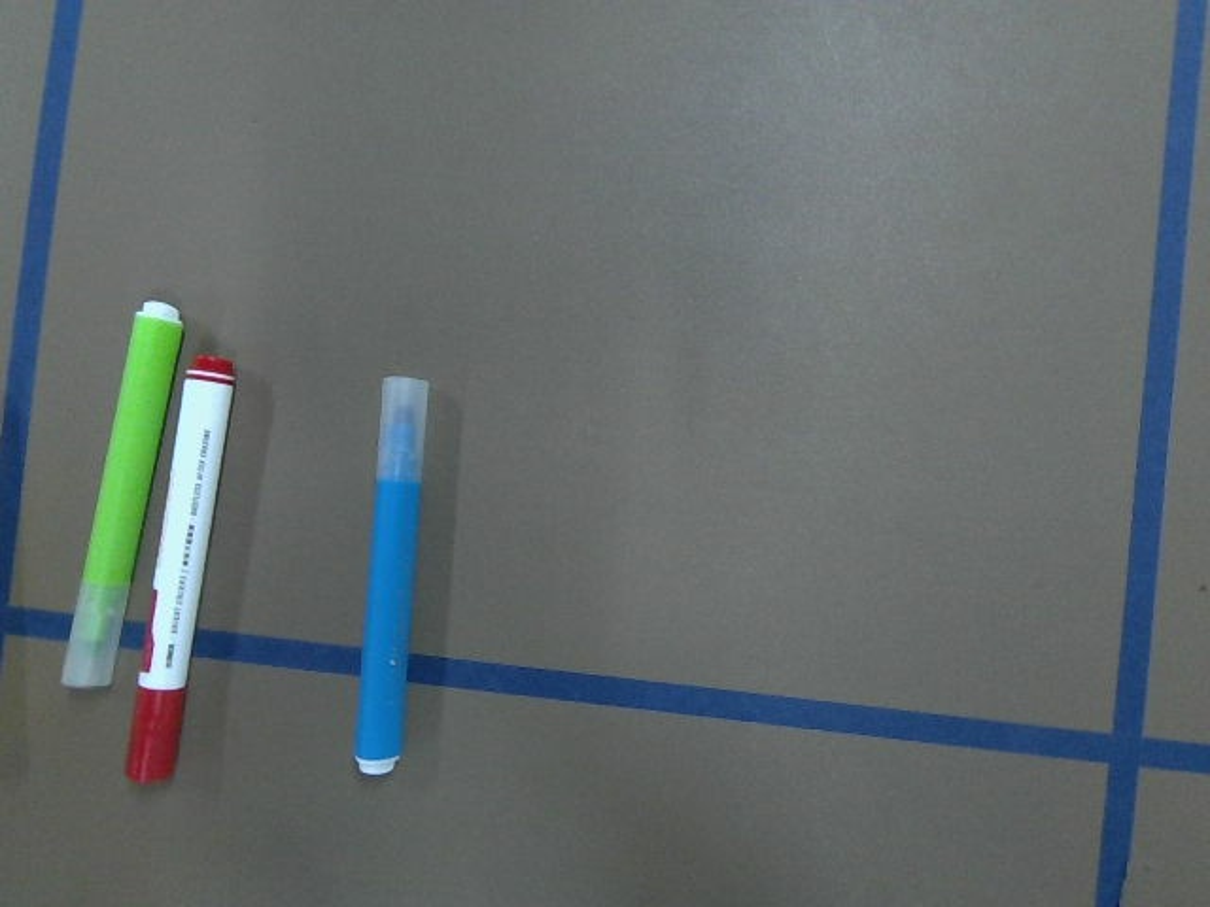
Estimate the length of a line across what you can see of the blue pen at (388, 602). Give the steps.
True size ≈ 13.3 cm
Edge pixels: (377, 774), (404, 378)
Apparent size = √((404 - 377)² + (774 - 378)²) = 397 px
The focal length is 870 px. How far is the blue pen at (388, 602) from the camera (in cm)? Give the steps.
Distance from the camera = focal length · true size / apparent size = 870 · 13.3 / 397 = 29.1 cm
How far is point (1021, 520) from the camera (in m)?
0.30
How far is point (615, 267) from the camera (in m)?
0.31
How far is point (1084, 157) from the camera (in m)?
0.30
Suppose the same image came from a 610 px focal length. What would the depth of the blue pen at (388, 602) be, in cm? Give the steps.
Distance from the camera = focal length · true size / apparent size = 610 · 13.3 / 397 = 20.4 cm
